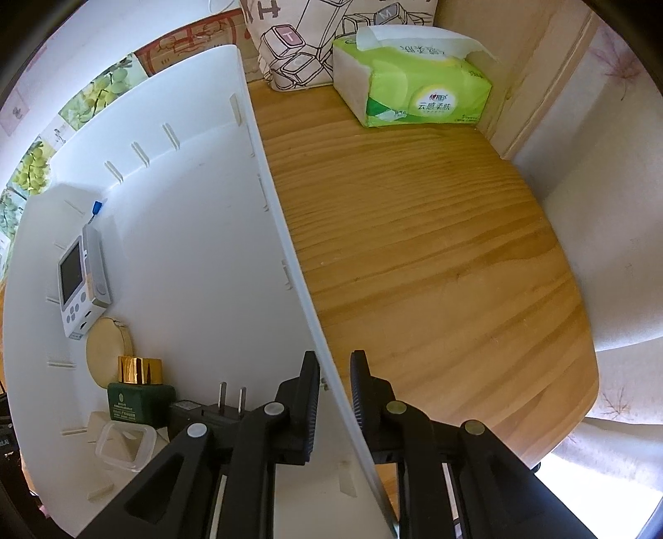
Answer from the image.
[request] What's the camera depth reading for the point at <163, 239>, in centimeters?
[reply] Approximately 17.1 cm
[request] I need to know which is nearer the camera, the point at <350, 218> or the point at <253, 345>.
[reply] The point at <253, 345>
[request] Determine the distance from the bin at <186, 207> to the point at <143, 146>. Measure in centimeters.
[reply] Approximately 10.6 cm
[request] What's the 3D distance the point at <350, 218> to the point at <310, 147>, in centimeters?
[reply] Approximately 10.0 cm
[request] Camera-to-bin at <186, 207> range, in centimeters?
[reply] Approximately 17.7 cm
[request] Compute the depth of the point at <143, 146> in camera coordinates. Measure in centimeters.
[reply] Approximately 17.3 cm
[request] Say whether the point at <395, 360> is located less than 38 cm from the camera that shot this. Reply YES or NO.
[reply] YES
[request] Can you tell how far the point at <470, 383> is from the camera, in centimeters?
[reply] Approximately 17.9 cm
